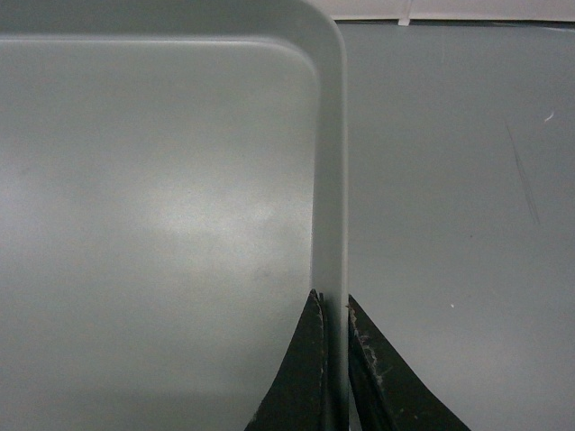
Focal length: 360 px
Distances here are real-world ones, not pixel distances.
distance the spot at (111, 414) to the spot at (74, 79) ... 119 mm.
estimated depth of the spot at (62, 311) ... 106 mm.
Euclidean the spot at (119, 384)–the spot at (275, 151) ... 85 mm.
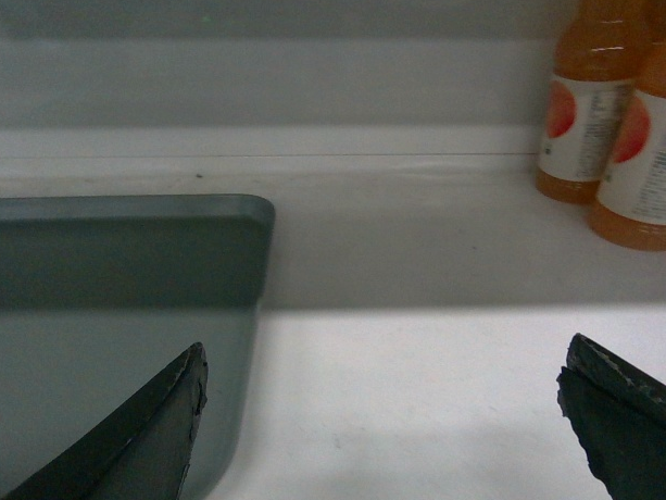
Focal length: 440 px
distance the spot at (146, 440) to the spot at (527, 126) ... 440 mm.
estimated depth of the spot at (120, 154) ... 440 mm.
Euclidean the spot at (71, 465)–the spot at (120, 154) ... 432 mm.
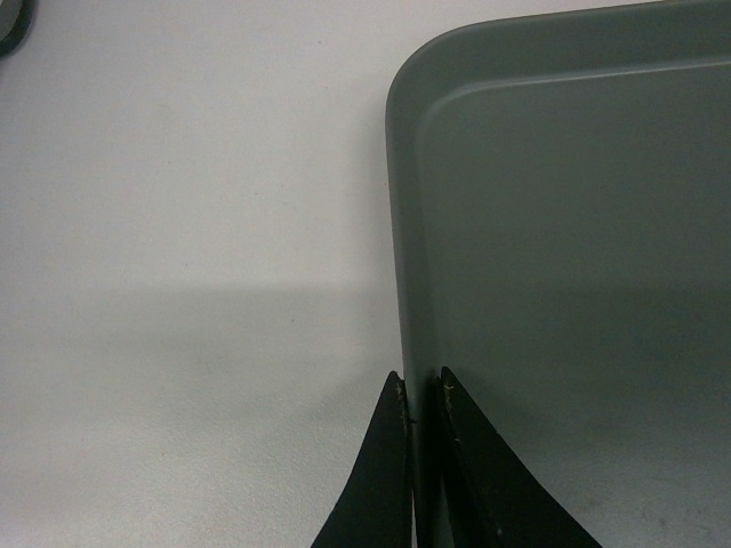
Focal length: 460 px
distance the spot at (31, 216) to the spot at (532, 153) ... 162 mm.
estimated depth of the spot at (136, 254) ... 141 mm.
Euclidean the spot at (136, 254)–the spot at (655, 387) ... 144 mm.
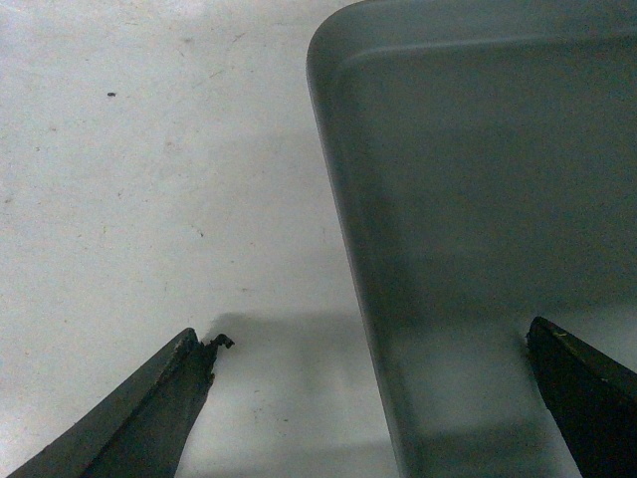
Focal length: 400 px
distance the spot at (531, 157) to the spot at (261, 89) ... 99 mm.
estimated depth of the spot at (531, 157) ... 136 mm.
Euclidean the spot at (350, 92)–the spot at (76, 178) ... 97 mm.
